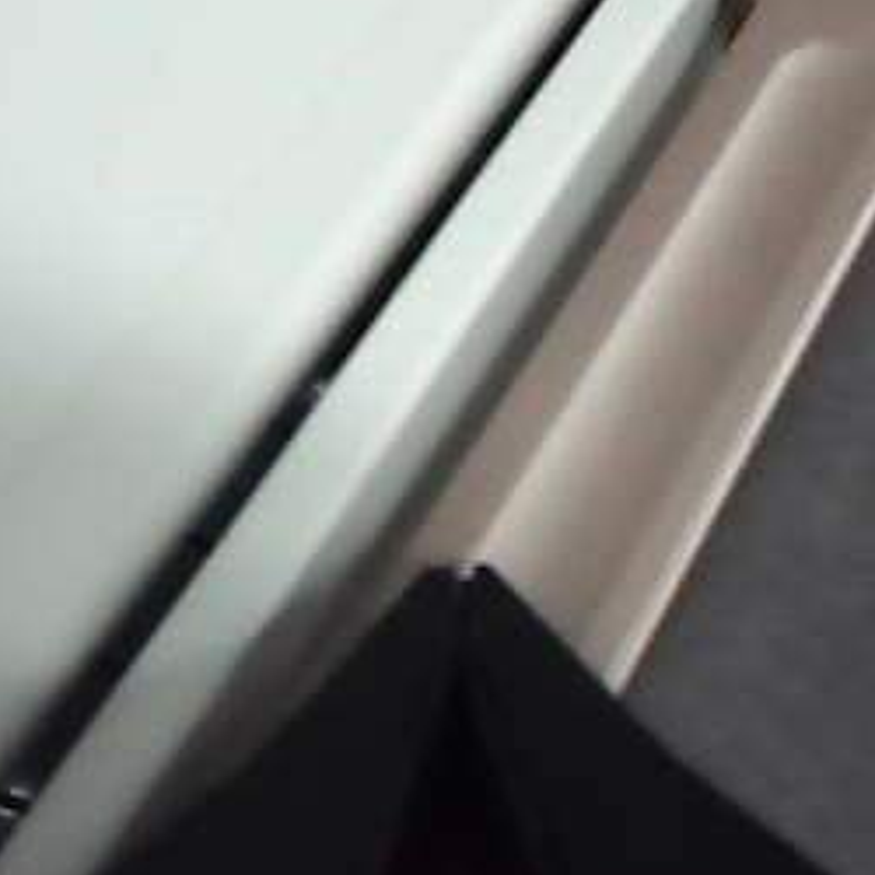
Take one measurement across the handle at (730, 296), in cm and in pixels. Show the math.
Physical size ≈ 2.1 cm
Opposite edges: (615, 230), (809, 342)
Apparent size = √((809 − 615)² + (342 − 230)²) = 224 px
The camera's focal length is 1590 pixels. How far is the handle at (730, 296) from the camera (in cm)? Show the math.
Depth = focal length × physical size / apparent size = 1590 × 2.1 / 224 = 14.9 cm
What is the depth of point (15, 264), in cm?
14.7
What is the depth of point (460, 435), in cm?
14.6
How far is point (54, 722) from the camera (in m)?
0.129
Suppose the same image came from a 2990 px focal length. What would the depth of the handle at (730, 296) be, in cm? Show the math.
Depth = focal length × physical size / apparent size = 2990 × 2.1 / 224 = 28.0 cm
